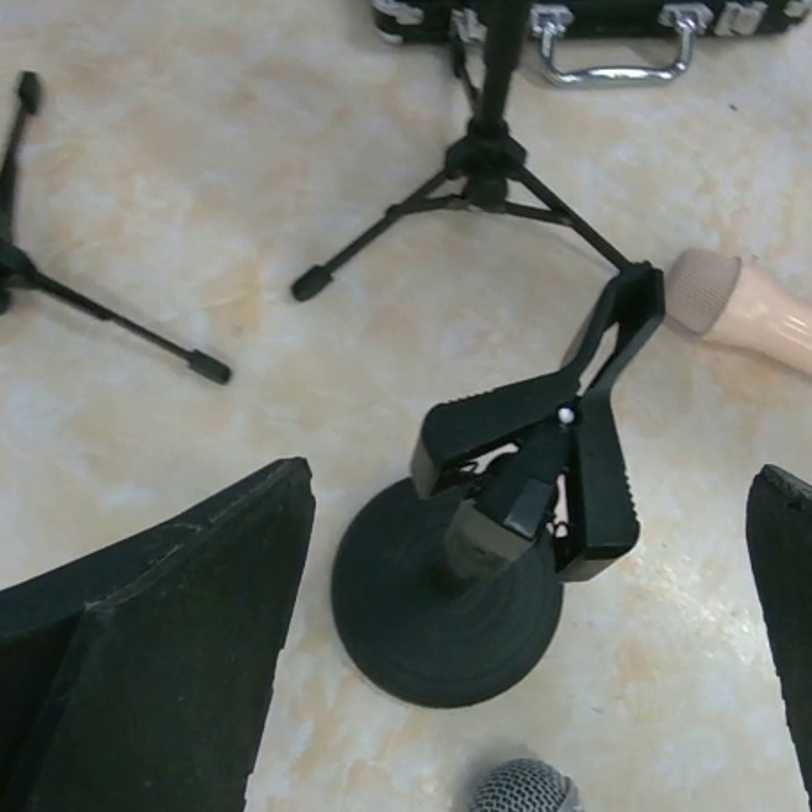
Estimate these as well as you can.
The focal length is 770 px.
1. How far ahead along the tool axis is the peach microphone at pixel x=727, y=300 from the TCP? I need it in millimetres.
215
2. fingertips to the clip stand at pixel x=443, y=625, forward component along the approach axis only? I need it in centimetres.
6.0
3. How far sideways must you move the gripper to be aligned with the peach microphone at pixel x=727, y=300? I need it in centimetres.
10.8 right
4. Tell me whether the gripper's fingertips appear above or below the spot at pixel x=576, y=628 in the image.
above
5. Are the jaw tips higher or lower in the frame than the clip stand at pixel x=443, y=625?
higher
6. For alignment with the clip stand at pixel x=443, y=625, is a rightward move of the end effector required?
no
